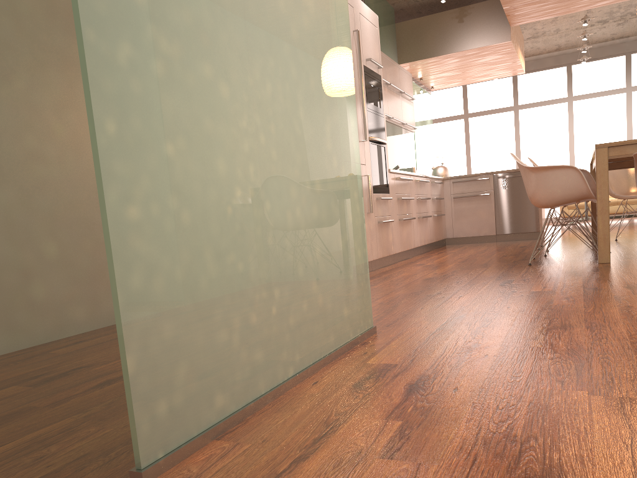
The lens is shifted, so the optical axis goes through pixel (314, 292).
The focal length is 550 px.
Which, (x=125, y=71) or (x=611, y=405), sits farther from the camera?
(x=611, y=405)

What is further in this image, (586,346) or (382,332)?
(382,332)

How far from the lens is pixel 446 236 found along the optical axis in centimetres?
736

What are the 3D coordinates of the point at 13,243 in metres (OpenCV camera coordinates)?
(-1.38, -0.23, 2.51)

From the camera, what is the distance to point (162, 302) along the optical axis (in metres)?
1.09

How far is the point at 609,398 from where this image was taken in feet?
4.13

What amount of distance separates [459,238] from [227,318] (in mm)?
6428

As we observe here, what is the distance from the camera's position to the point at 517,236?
699 centimetres

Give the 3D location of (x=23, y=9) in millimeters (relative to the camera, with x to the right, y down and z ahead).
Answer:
(-1371, -1334, 2587)

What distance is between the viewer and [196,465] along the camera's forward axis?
109 cm

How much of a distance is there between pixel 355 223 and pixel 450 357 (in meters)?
0.63

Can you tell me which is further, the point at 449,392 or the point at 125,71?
the point at 449,392

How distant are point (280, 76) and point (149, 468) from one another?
3.61 feet

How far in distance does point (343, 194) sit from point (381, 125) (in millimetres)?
3345

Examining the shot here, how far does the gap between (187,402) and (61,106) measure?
223 centimetres

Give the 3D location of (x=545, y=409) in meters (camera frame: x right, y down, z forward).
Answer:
(0.51, 0.26, 1.22)

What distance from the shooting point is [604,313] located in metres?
2.17

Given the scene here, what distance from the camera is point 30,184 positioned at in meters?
2.59

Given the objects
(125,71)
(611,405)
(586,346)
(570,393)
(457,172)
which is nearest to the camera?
(125,71)

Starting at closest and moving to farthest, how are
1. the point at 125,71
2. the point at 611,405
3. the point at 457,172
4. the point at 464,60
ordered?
the point at 125,71
the point at 611,405
the point at 464,60
the point at 457,172

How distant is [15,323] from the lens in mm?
2507

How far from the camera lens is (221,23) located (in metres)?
1.31

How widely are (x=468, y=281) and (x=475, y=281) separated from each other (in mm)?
50
